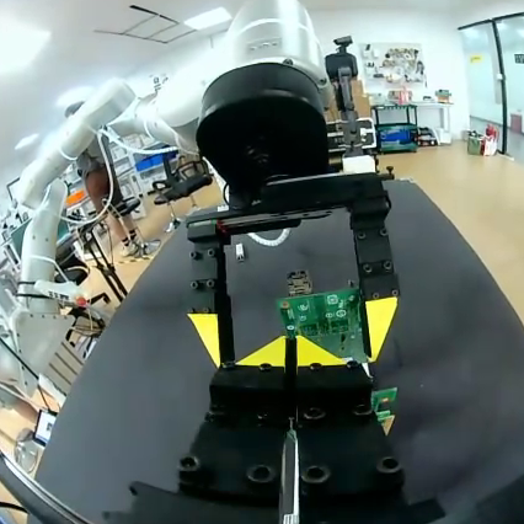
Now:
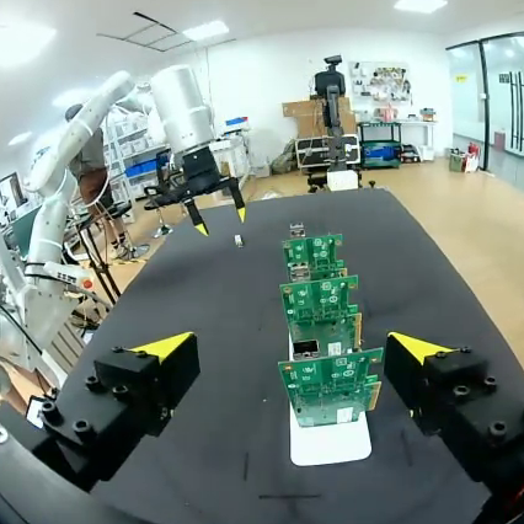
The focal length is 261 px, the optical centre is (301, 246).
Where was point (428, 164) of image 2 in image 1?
[446, 147]
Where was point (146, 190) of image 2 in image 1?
[155, 184]
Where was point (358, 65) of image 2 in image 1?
[369, 47]
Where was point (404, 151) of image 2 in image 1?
[420, 135]
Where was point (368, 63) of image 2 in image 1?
[379, 44]
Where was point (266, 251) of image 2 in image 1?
[271, 267]
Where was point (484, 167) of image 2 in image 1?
[502, 151]
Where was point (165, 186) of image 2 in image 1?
[173, 179]
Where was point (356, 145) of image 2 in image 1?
[371, 129]
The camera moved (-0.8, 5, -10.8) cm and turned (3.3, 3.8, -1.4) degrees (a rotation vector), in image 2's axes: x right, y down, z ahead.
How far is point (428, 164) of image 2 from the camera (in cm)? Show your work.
In image 1: (446, 147)
Lens distortion: too large to triangulate
Depth ≈ 380.2 cm
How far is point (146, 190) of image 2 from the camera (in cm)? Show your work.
In image 1: (155, 184)
Lens distortion: too large to triangulate
Depth ≈ 239.7 cm
